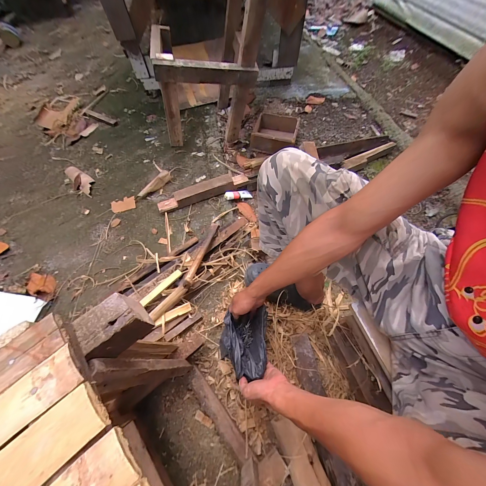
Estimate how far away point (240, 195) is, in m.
0.949
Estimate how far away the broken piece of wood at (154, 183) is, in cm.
95.6
